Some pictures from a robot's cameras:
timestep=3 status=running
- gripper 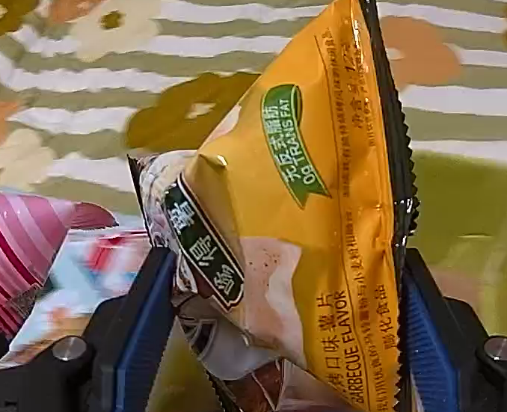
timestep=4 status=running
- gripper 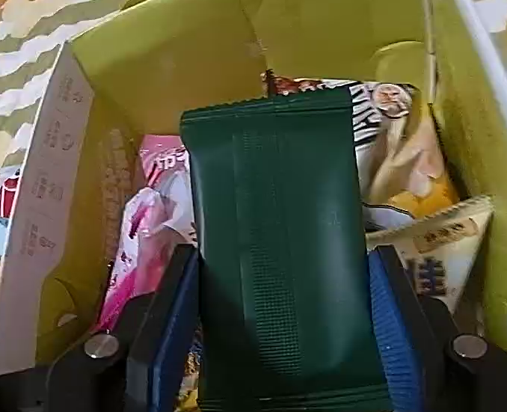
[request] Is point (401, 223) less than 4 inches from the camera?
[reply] no
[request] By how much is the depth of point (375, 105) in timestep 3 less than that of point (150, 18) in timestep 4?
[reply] 7.0 inches
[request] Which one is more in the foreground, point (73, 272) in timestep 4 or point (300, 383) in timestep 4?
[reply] point (300, 383) in timestep 4
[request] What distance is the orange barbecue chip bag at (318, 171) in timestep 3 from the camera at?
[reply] ~3.8 inches
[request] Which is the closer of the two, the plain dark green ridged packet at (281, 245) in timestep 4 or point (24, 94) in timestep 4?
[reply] the plain dark green ridged packet at (281, 245) in timestep 4
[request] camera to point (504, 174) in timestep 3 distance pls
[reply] ~12.4 inches
